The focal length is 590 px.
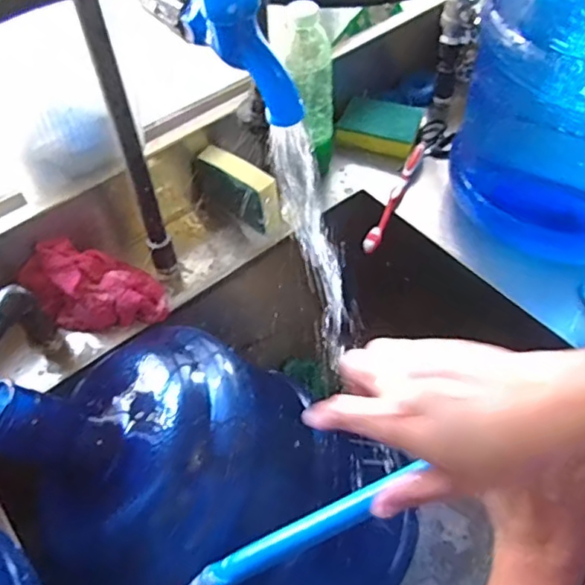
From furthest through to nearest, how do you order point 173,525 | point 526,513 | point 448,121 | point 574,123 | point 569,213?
point 448,121
point 569,213
point 574,123
point 173,525
point 526,513

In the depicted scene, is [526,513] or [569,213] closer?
[526,513]

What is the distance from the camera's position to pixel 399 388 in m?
0.324

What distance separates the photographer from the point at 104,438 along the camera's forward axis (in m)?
0.501

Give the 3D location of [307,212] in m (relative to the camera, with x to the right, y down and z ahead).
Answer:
(0.009, -0.049, 0.362)

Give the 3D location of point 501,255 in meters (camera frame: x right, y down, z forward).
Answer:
(0.233, -0.041, 0.653)

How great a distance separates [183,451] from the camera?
19.92 inches

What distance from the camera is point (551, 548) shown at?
13.59 inches

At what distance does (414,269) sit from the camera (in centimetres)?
79.7

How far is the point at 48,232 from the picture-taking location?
65.5cm

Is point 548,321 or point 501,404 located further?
point 548,321

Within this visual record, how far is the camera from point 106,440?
1.643 feet

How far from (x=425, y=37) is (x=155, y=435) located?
27.76 inches

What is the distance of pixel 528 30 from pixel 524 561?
16.98 inches

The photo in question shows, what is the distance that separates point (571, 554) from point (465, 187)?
425 millimetres

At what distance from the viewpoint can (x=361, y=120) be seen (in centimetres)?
77.4

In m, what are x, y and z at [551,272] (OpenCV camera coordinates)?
(0.286, -0.022, 0.642)

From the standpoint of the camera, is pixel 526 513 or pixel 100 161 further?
pixel 100 161

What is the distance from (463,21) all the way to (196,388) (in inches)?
21.59

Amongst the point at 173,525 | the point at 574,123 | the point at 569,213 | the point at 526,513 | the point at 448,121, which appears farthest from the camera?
the point at 448,121

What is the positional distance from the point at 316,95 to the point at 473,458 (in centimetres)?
49.3

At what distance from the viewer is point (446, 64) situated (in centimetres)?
78.7

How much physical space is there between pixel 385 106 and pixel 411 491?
1.924ft
